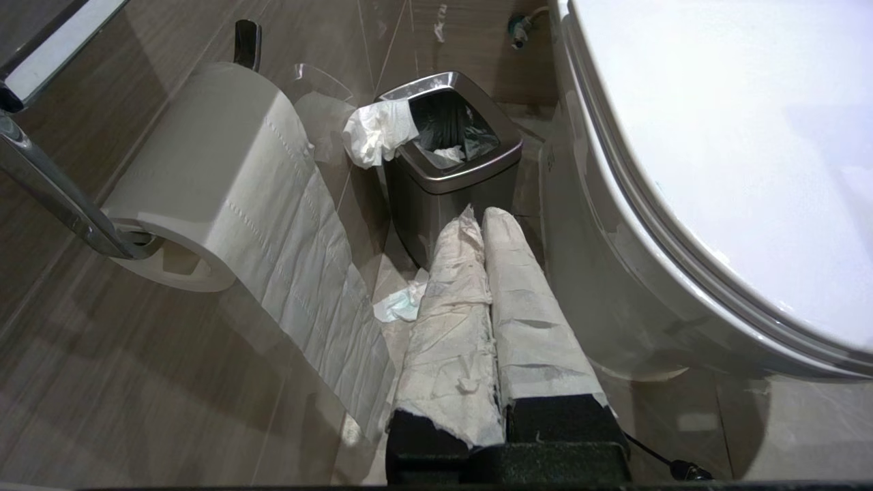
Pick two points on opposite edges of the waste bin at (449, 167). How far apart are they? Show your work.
Real size: about 22.5 cm
Endpoints: (386, 178), (520, 156)
Apparent size = sqrt((520 - 386)^2 + (178 - 156)^2) = 136 px
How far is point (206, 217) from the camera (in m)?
0.194
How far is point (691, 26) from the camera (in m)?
0.489
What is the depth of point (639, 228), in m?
0.419
